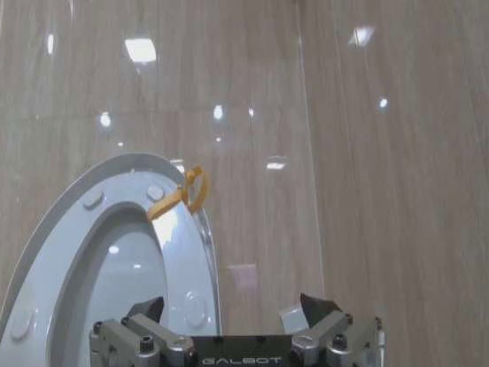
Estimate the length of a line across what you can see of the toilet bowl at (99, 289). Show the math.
Actual size ~ 37.3 cm
Edges: (9, 289), (216, 289)
Size in pixels = 216 - 9 = 207 px
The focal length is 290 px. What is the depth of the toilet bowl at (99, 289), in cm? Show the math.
Depth = focal length * actual size / size in pixels = 290 * 37.3 / 207 = 52.3 cm
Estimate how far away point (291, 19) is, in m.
0.993
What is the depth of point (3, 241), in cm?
85.4
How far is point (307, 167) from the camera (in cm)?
87.8
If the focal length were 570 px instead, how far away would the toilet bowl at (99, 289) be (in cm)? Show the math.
Depth = focal length * actual size / size in pixels = 570 * 37.3 / 207 = 102.7 cm
